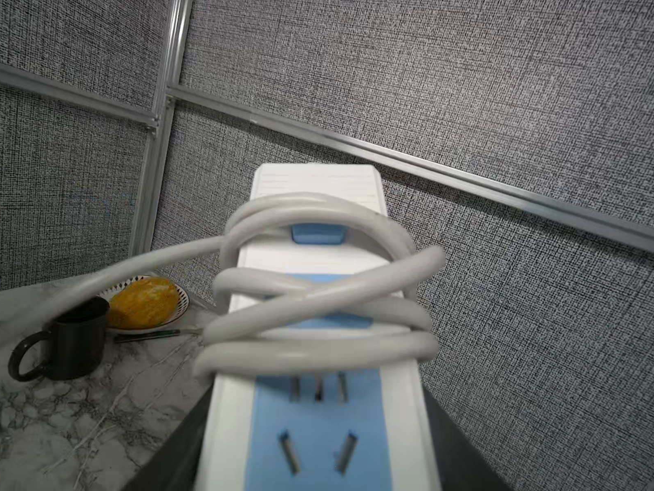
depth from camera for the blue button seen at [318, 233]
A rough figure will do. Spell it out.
Ninety millimetres.

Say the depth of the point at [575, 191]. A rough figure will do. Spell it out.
Four hundred forty-eight millimetres.

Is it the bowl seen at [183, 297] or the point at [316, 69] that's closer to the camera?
The point at [316, 69].

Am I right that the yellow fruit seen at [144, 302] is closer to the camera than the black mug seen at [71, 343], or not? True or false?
False.

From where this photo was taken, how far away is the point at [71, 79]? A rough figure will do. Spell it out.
Five hundred sixty-two millimetres.

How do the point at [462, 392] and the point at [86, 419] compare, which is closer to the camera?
The point at [86, 419].

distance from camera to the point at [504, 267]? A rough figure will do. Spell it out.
Four hundred eighty-one millimetres.

